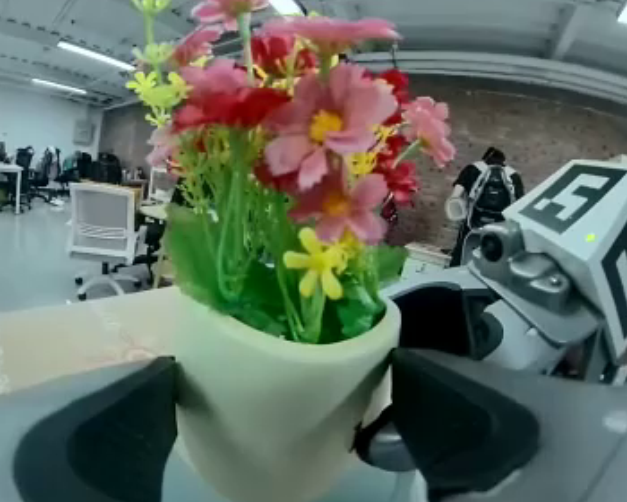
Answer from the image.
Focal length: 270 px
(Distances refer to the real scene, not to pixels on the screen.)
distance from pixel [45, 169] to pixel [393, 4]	6.21 m
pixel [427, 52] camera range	2.07 m
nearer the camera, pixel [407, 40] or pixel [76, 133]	pixel [407, 40]
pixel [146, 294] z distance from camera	0.42 m
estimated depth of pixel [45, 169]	3.59 m
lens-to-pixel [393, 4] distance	1.85 m
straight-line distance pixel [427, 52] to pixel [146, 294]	2.87 m
